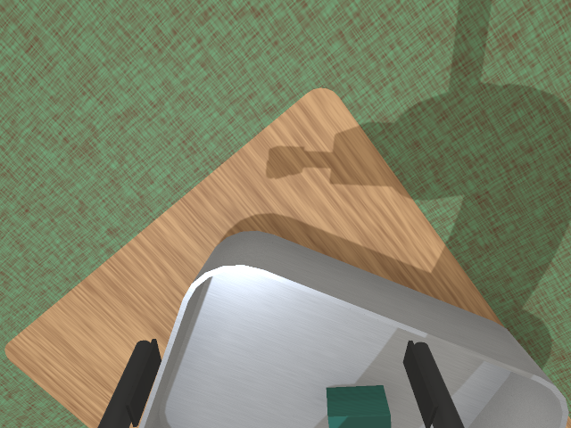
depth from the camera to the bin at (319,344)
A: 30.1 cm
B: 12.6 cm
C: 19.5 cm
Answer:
A
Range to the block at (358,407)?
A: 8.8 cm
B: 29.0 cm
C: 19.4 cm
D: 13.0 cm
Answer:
B
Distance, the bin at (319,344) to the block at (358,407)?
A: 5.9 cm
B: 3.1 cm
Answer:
A
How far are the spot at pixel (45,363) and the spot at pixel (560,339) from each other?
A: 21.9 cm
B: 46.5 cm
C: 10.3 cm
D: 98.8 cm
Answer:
B
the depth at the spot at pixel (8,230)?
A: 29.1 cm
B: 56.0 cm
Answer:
A
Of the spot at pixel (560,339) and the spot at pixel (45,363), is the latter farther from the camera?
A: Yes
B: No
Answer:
A
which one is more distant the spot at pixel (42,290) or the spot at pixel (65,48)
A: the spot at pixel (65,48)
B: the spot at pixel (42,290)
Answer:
B
